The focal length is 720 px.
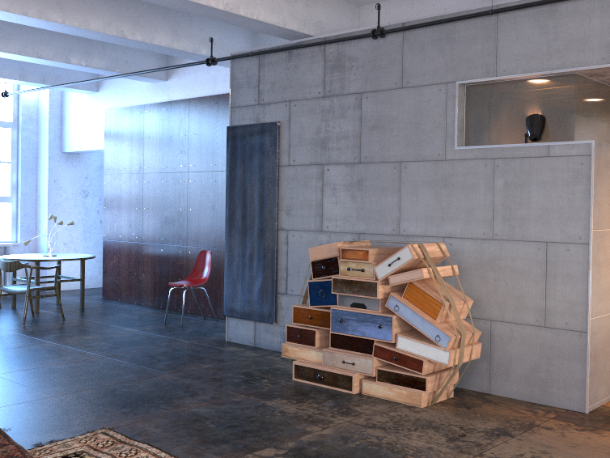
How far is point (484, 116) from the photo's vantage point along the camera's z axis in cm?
621

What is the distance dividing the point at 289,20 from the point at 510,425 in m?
4.68

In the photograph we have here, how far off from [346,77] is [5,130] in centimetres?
822

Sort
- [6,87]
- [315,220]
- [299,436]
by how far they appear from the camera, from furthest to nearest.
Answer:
[6,87] → [315,220] → [299,436]

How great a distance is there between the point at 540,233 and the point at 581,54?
4.79ft

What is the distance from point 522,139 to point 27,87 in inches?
399

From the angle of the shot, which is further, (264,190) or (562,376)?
(264,190)

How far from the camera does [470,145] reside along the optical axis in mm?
6312

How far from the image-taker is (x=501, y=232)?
5985mm

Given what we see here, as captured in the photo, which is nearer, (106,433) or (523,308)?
(106,433)

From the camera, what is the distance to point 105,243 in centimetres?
1227

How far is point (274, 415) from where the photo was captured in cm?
548

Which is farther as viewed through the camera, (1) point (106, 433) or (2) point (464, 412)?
(2) point (464, 412)

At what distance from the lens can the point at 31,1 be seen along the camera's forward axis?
7.53 metres

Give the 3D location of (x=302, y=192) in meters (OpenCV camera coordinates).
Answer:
(-0.02, -0.39, 7.63)

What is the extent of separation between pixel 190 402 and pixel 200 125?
5483 mm

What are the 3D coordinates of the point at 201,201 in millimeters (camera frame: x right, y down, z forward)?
(-1474, -403, 10475)

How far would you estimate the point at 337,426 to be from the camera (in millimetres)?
5209

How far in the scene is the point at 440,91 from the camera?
6406 mm

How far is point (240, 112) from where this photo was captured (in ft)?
27.3

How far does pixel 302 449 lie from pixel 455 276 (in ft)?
6.63

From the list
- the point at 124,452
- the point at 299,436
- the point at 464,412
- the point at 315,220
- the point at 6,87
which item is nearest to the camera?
the point at 124,452

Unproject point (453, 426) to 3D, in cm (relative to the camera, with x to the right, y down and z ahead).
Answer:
(109, 144, 518)
